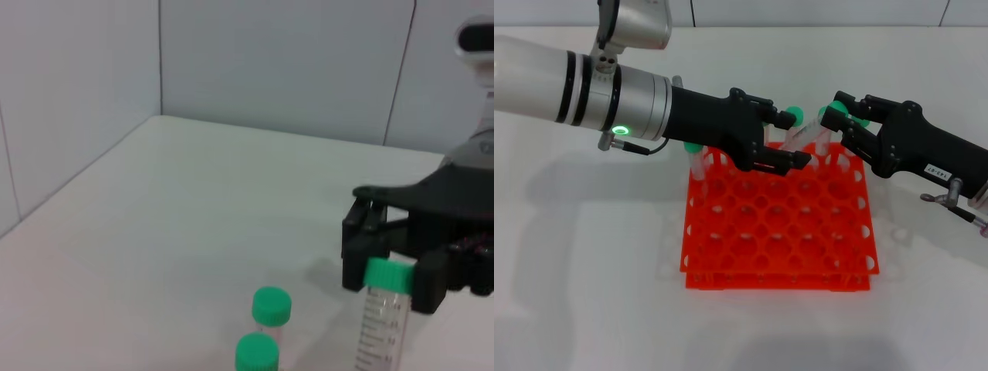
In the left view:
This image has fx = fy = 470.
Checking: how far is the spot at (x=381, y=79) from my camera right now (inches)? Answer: ~28.5in
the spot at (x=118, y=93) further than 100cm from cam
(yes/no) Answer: no
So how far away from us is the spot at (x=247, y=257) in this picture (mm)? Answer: ~473mm
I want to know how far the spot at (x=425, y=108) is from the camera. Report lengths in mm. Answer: ~739mm
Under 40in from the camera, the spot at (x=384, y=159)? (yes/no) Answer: yes
